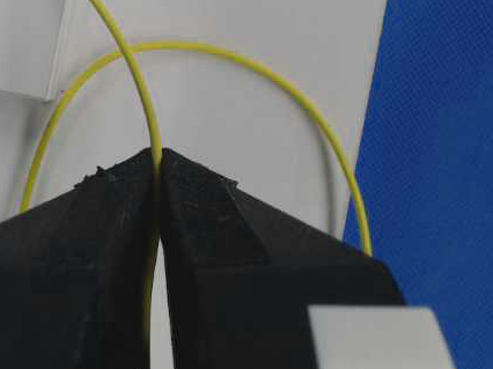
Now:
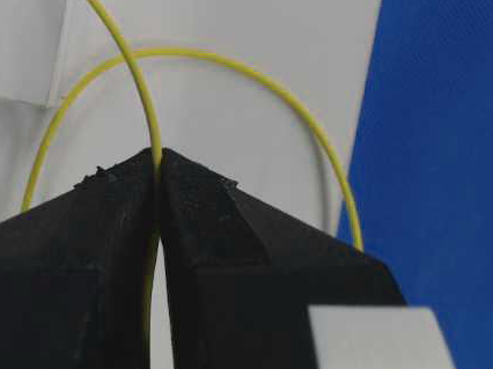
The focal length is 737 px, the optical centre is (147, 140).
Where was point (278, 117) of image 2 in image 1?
[283, 112]
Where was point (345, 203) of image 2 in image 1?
[352, 202]
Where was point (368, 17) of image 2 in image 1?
[375, 11]
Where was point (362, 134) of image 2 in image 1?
[369, 130]
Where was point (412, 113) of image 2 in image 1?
[420, 109]
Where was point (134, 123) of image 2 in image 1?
[134, 121]
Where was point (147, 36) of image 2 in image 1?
[149, 29]
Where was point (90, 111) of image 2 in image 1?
[91, 106]
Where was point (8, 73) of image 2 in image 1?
[6, 65]
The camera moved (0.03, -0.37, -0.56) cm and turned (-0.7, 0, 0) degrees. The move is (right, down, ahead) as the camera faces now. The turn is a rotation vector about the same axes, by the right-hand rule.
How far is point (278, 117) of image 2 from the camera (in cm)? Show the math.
Match in image 1: (283, 112)
Lens distortion: small
Corrected for the turn = (283, 112) rotated by (0.7, 0, 0) degrees = (283, 103)
Shift in y = 103 − 117 = -14 px
Pixels from centre = 103 − 140 = -37 px
Depth = (focal length × move down − pixels from centre × move ahead) / shift = (737 × (-0.37) − (-37) × (-0.56)) / (-14) = (-272.69 − 20.72) / (-14) = -293.41 / (-14) = 21.0 cm
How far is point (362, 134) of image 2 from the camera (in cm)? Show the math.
Match in image 1: (369, 130)
Lens distortion: small
Corrected for the turn = (369, 130) rotated by (0.7, 0, 0) degrees = (369, 121)
Shift in y = 121 − 134 = -13 px
Pixels from centre = 121 − 140 = -19 px
Depth = (focal length × move down − pixels from centre × move ahead) / shift = (737 × (-0.37) − (-19) × (-0.56)) / (-13) = (-272.69 − 10.64) / (-13) = -283.33 / (-13) = 21.8 cm
